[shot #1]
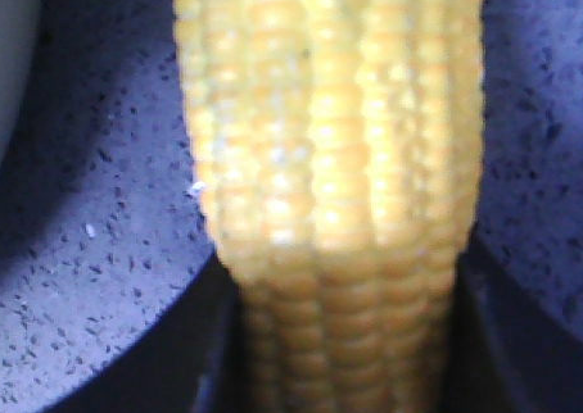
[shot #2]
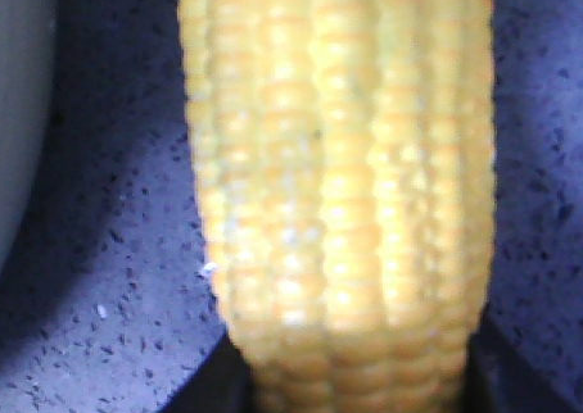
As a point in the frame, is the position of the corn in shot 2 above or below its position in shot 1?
below
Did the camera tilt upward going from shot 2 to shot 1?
no
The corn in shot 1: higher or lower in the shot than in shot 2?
higher
